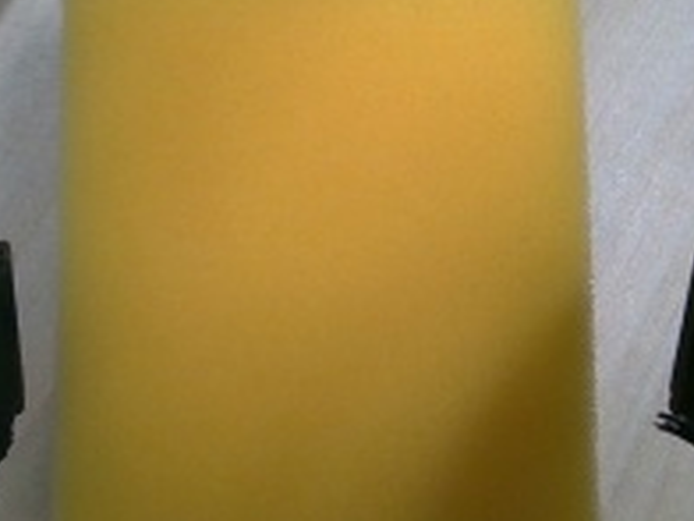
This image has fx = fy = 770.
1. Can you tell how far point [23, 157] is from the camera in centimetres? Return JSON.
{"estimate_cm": 12.3}
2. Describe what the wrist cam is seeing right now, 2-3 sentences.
A plain yellow-orange object with straight sides fills most of the view, with a darker shadow toward its lower right. Behind it is a pale grey surface with faint streaks. Dark gripper tips show at the left and right edges.
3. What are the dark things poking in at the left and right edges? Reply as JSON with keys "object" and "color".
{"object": "gripper fingertips", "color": "black"}
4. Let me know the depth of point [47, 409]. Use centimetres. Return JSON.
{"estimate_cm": 12.2}
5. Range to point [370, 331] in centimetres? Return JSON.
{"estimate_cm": 10.1}
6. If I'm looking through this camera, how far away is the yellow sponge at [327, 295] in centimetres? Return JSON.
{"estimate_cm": 10.0}
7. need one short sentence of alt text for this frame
Close-up of a plain yellow object between two dark gripper tips, over a pale grey surface.
